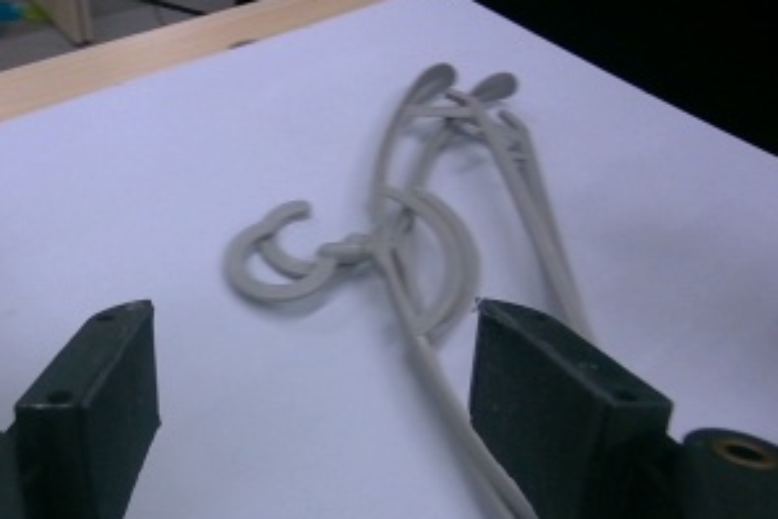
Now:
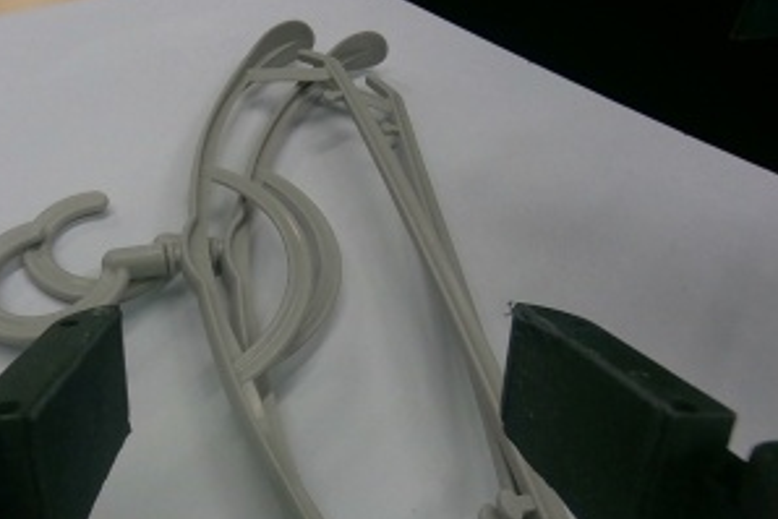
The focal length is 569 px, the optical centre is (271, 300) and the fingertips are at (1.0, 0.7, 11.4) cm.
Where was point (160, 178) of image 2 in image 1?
[344, 191]
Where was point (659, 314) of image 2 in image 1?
[732, 316]
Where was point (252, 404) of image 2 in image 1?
[424, 350]
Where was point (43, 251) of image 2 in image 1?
[271, 242]
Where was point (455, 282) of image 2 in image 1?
[567, 281]
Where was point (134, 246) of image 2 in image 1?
[338, 241]
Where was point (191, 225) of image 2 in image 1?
[378, 227]
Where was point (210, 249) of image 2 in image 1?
[388, 245]
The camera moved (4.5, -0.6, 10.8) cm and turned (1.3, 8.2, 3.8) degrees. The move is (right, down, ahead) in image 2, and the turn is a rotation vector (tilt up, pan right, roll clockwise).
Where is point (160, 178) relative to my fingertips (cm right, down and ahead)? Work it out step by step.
Same point in image 1: (344, 191)
Lens distortion: small
With the camera's turn undone = (344, 191) rotated by (-1.3, -8.2, -3.8) degrees = (255, 203)
Parallax in x = 255 - 160 = 95 px
Pixels from centre = 255 - 271 = -16 px
Depth = (focal length · move right - pixels from centre · move ahead) / parallax = (569 · 4.5 - (-16) · 10.8) / 95 = (2560.5 - (-172.8)) / 95 = 2733.3 / 95 = 28.8 cm
Right of the camera = (x - centre x) · depth / focal length = (160 - 271) · 28.8 / 569 = -5.6 cm
Down from the camera = (y - centre y) · depth / focal length = (178 - 300) · 28.8 / 569 = -6.2 cm
Offset = (right, down, depth) - fingertips = (-5.6, -6.2, 28.8) - (1.0, 0.7, 11.4) = (-6.6, -6.9, 17.4) cm
Would the fingertips close on that exact spot? no
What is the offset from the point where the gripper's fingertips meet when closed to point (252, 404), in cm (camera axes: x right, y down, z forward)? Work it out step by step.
Same point in image 1: (424, 350)
Lens distortion: small
With the camera's turn undone = (424, 350) rotated by (-1.3, -8.2, -3.8) degrees = (343, 354)
Parallax in x = 343 - 252 = 91 px
Pixels from centre = 343 - 271 = 72 px
Depth = (focal length · move right - pixels from centre · move ahead) / parallax = (569 · 4.5 - 72 · 10.8) / 91 = (2560.5 - 777.6) / 91 = 1782.9 / 91 = 19.6 cm
Right of the camera = (x - centre x) · depth / focal length = (252 - 271) · 19.6 / 569 = -0.7 cm
Down from the camera = (y - centre y) · depth / focal length = (404 - 300) · 19.6 / 569 = 3.6 cm
Offset = (right, down, depth) - fingertips = (-0.7, 3.6, 19.6) - (1.0, 0.7, 11.4) = (-1.7, 2.9, 8.2) cm
Would the fingertips close on that exact spot? no
